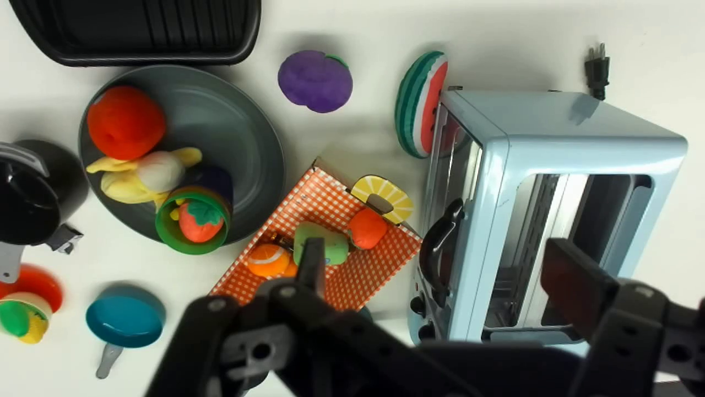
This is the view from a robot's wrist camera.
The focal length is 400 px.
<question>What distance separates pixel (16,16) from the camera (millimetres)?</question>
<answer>That's 449 millimetres.</answer>
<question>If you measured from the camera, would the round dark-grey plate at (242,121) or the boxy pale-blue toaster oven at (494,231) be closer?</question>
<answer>the boxy pale-blue toaster oven</answer>
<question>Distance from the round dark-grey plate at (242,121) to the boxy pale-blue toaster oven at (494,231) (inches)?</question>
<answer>13.0 inches</answer>
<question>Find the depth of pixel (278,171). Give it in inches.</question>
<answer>20.8 inches, roughly.</answer>
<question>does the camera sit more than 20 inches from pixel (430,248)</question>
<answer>no</answer>
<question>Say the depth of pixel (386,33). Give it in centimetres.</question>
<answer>48.1 centimetres or so.</answer>
